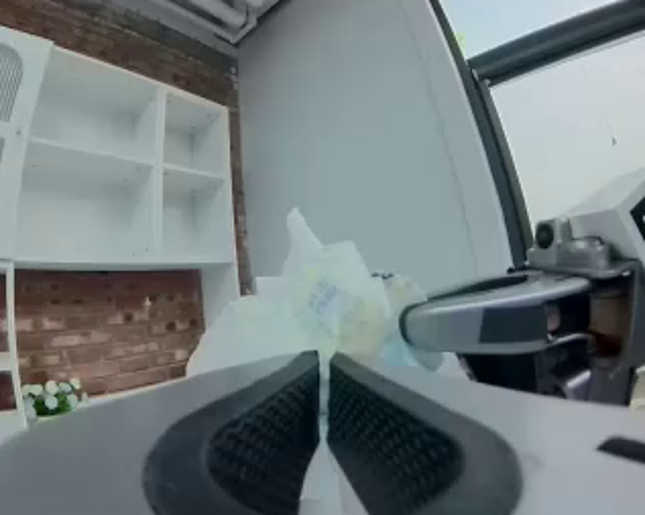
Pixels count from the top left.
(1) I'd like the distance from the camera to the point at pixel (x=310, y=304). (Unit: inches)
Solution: 5.0 in
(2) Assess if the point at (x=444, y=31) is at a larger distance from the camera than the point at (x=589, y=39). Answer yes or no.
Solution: yes
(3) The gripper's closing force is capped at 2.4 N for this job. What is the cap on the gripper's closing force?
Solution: 2.4 N
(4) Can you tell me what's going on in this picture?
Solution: A gripper with dark textured fingers is in front of a crumpled, whitish plastic bag, with another robotic gripper at the right and white shelves against a brick wall.
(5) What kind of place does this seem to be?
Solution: It looks like an indoor room with exposed brick, a plain pale wall and big windows.
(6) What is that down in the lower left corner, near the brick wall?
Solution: It is a bunch of white flowers with green leaves.
